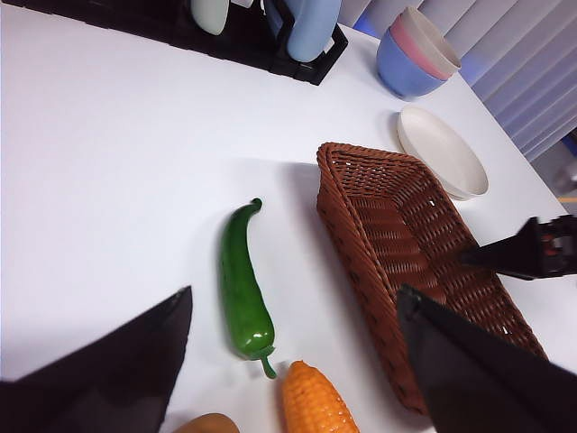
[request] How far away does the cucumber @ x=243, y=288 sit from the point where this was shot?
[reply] around 31.4 centimetres
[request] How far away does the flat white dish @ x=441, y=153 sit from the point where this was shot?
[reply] around 74.4 centimetres
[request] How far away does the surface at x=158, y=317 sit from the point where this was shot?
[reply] around 10.6 centimetres
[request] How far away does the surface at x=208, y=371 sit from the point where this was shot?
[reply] around 29.6 centimetres
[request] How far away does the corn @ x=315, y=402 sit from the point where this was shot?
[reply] around 27.3 centimetres
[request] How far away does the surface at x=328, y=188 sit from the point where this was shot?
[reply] around 39.3 centimetres
